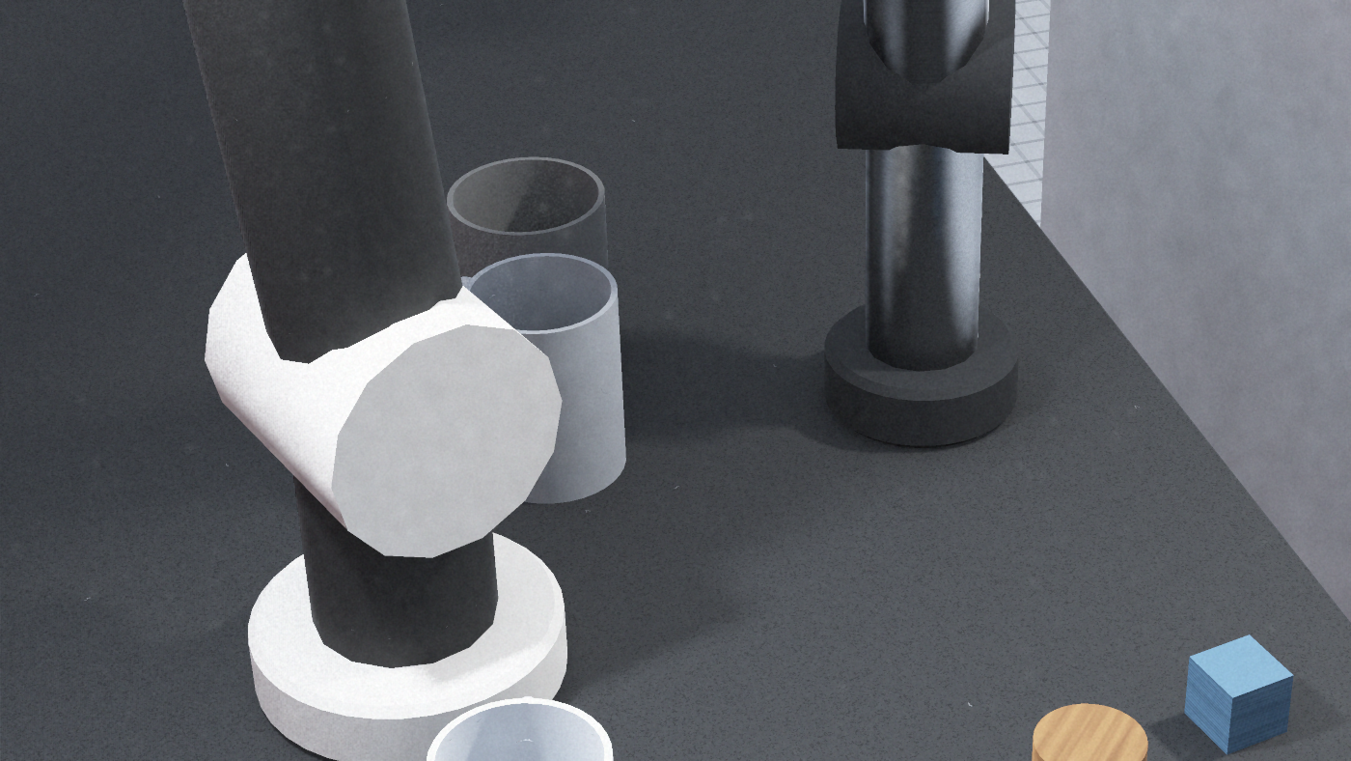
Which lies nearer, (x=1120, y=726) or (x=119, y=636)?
(x=1120, y=726)

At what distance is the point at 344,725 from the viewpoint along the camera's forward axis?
1188 mm

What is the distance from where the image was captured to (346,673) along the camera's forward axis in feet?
3.944

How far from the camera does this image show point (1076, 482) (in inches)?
53.64

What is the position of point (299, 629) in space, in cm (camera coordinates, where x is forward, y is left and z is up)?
(122.9, 16.6, -11.0)

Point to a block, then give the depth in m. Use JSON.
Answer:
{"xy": [1238, 694], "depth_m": 1.176}

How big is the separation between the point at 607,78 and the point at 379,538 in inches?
26.08

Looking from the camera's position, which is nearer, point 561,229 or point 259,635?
point 259,635

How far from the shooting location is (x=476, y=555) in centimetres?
119.8

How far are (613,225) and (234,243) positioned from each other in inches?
8.51

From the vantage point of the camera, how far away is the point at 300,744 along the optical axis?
1210 mm

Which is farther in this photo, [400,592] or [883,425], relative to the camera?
[883,425]

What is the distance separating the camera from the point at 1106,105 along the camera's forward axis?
222.6cm

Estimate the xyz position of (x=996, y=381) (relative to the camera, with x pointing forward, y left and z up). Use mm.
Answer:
(1383, -159, -1)

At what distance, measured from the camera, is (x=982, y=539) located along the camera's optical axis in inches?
52.21

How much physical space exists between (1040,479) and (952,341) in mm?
81

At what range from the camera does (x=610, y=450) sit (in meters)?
1.364

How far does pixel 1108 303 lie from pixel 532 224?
3.042ft
